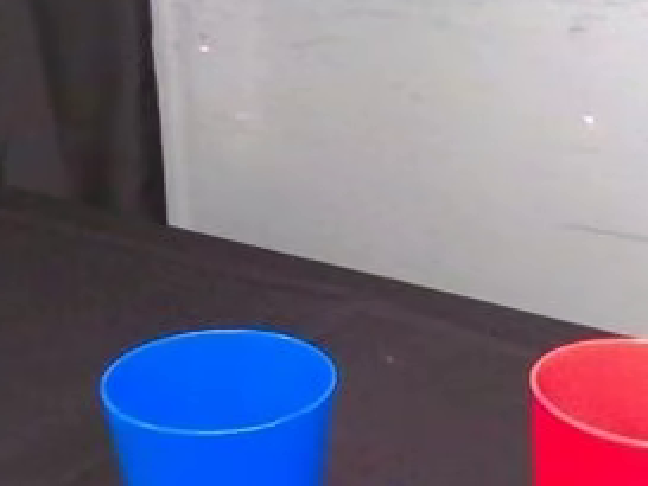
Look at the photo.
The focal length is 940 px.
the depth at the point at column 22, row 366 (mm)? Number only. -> 442
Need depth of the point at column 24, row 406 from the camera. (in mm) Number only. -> 403
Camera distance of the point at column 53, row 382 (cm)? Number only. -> 42.6
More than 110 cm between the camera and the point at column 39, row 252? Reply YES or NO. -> NO
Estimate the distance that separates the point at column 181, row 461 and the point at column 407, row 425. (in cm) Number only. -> 17.9
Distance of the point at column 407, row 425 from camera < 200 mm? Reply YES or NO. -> NO
